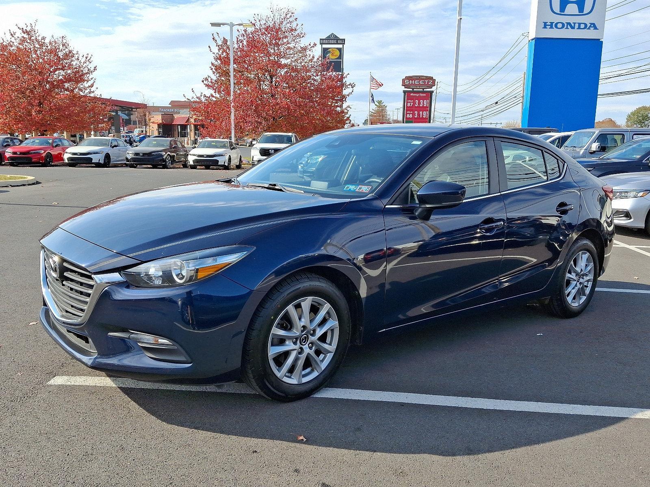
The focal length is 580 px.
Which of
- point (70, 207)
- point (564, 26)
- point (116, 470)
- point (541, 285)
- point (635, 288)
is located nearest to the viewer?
point (116, 470)

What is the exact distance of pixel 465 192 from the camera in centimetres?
413

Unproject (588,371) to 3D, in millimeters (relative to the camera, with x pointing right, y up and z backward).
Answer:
(1845, -899, -4086)

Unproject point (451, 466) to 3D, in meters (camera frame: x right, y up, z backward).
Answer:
(0.62, -1.09, -2.87)

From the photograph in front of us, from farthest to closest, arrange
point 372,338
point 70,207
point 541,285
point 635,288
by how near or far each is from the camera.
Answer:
point 70,207, point 635,288, point 541,285, point 372,338

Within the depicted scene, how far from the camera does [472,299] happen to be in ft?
14.2

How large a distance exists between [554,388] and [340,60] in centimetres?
5708

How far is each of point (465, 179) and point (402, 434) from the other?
202 centimetres

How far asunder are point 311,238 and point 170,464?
140 cm

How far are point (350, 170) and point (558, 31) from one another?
29.3 m

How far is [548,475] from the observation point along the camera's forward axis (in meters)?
2.81

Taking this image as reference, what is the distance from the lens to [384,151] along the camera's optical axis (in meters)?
4.28

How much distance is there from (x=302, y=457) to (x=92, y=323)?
1309 mm

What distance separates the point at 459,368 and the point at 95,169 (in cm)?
2464

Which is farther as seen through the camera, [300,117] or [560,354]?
[300,117]

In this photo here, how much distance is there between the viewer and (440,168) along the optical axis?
420 cm

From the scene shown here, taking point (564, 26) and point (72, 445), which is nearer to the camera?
point (72, 445)

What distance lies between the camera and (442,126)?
4.63 metres

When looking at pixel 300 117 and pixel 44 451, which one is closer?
pixel 44 451

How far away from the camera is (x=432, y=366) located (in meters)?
4.08

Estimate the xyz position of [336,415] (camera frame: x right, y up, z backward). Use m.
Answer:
(0.07, -0.99, -3.34)

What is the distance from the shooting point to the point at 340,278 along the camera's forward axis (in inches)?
140

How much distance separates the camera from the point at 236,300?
10.1 feet
